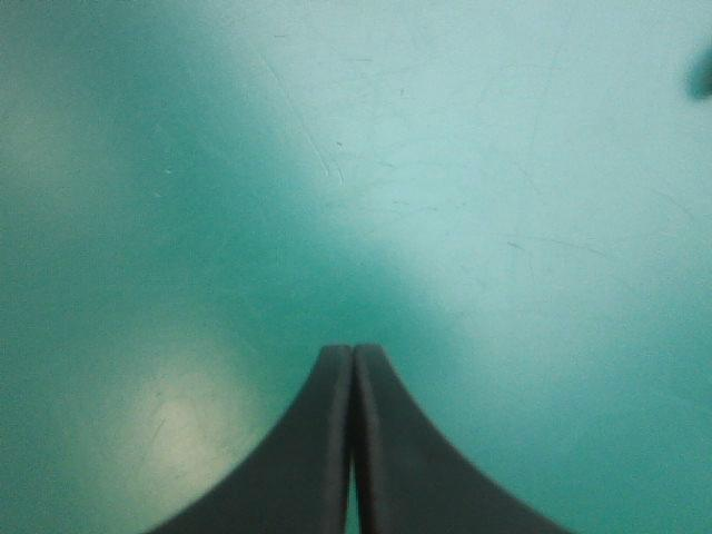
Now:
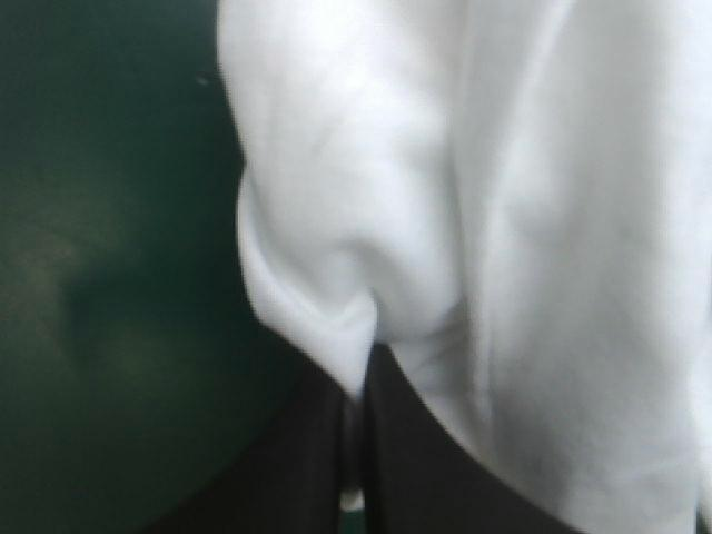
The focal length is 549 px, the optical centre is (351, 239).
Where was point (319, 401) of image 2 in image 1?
on the gripper
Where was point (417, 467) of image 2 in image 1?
on the gripper
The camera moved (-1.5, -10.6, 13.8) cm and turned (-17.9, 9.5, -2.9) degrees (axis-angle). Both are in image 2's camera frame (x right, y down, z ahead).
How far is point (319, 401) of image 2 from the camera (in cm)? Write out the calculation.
Same point in image 1: it moves with the camera, so can't triangulate
Estimated depth ≈ 9.1 cm
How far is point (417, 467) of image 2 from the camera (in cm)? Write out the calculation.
Same point in image 1: it moves with the camera, so can't triangulate
Estimated depth ≈ 7.3 cm
